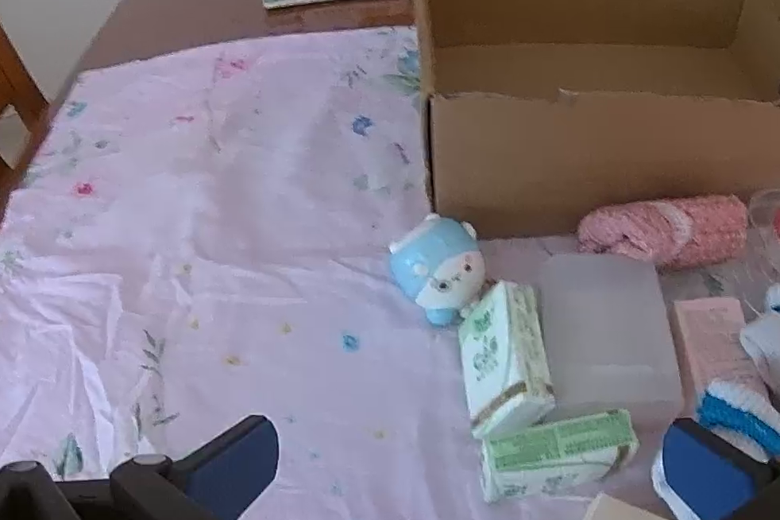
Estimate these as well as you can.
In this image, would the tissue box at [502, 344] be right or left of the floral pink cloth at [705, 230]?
Left.
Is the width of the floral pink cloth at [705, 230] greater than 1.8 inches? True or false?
False.
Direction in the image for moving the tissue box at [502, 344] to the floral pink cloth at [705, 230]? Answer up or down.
Up.
